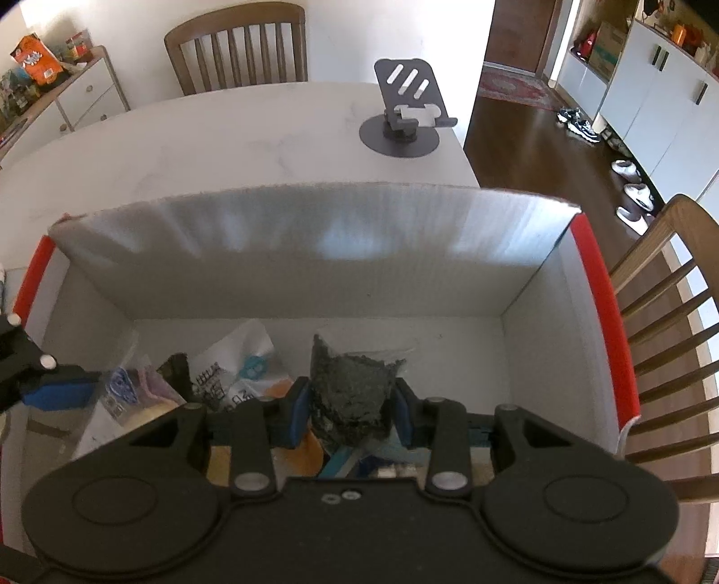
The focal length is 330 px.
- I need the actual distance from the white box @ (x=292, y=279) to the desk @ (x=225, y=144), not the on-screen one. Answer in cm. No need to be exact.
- 24 cm
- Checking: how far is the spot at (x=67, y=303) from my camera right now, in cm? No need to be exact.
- 14 cm
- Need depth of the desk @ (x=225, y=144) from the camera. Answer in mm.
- 315 mm
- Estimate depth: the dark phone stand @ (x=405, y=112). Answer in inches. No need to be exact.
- 10 in
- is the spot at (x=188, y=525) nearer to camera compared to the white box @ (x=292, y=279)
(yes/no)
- yes
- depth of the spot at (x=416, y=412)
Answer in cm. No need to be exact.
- 10 cm
